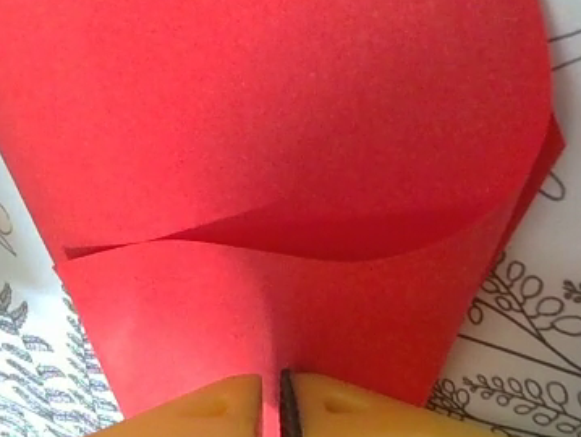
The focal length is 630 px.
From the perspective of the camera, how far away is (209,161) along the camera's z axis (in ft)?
0.284

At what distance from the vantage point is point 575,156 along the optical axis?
0.200 feet

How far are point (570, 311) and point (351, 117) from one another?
1.21 inches

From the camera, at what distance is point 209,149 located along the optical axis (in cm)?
8.6

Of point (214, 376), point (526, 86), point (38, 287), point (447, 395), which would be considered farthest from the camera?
point (38, 287)

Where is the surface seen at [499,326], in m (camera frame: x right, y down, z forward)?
(0.023, 0.012, 0.073)

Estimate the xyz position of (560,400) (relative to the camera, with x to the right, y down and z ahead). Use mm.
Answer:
(30, 20, 72)

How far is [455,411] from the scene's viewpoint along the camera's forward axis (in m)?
0.081

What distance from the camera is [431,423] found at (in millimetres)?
76

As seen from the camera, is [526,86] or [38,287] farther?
[38,287]

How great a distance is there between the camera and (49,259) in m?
0.123

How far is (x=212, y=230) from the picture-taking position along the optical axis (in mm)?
91

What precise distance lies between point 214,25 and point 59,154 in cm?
4.5

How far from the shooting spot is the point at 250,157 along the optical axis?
0.082 m

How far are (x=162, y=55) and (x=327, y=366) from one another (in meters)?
0.048

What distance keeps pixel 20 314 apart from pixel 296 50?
98mm

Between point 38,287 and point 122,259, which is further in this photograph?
point 38,287

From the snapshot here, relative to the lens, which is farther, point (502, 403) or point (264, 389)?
point (264, 389)

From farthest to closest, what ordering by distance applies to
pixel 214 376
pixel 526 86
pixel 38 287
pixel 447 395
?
pixel 38 287 → pixel 214 376 → pixel 447 395 → pixel 526 86

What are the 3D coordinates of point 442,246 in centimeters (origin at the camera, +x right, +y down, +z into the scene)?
(1.7, 0.3, 7.1)

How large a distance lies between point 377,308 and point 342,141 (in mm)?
21

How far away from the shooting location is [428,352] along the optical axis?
78 millimetres
